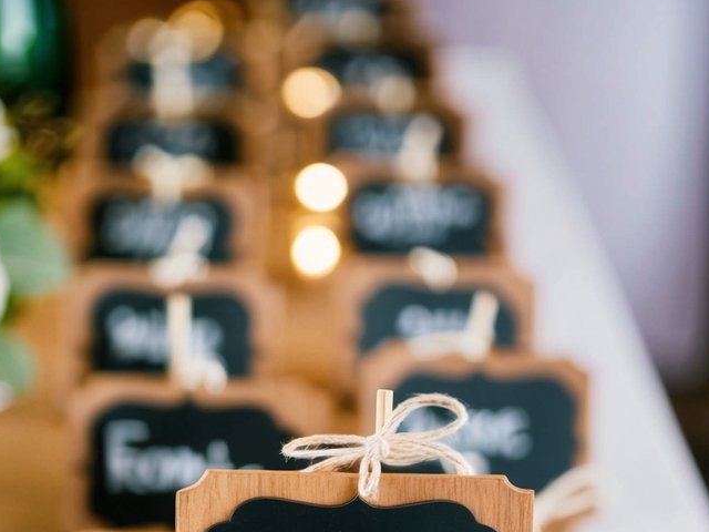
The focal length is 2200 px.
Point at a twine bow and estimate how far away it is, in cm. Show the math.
Pixel: (386, 444)
Edge pixels: (288, 459), (466, 419)
Apparent size = sqrt((466 - 288)^2 + (459 - 419)^2) = 182 px
Physical size: about 5.1 cm
Depth = focal length * physical size / apparent size = 2200 * 5.1 / 182 = 61.6 cm
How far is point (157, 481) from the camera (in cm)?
88.2
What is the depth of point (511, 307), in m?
1.01
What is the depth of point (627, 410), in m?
1.05
